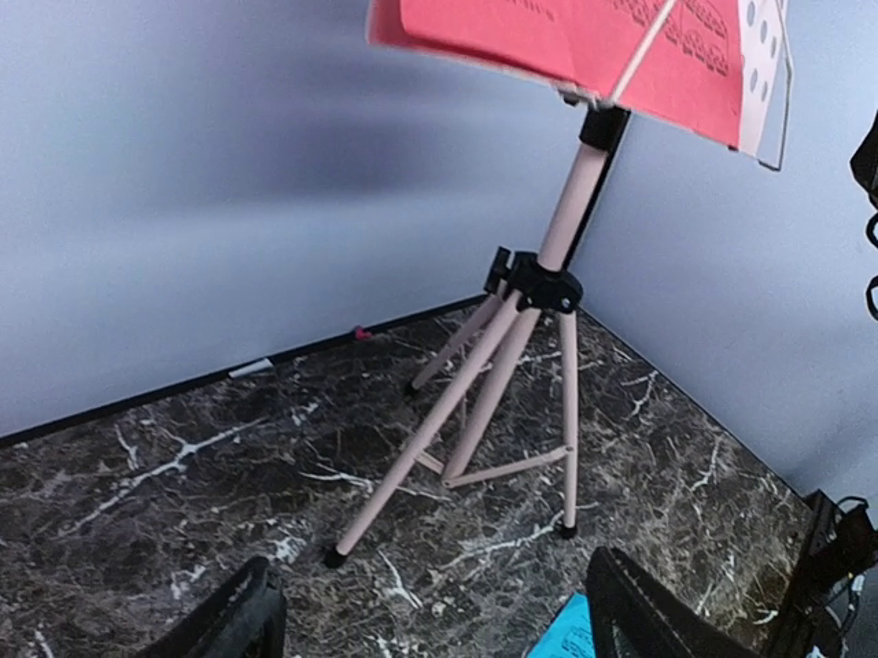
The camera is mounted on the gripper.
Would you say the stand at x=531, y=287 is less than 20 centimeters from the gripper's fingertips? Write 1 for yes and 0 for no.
0
